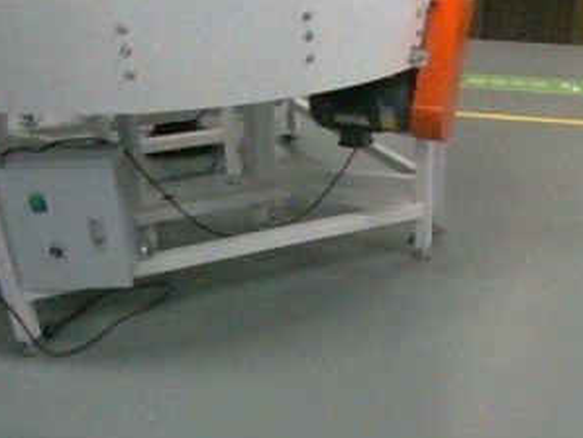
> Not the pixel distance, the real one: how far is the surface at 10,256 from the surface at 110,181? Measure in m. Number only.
0.30
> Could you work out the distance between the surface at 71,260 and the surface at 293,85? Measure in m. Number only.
0.66
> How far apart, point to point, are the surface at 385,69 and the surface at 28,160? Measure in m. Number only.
0.85
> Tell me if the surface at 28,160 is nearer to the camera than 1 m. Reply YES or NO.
NO
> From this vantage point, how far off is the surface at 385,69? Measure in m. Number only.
2.00
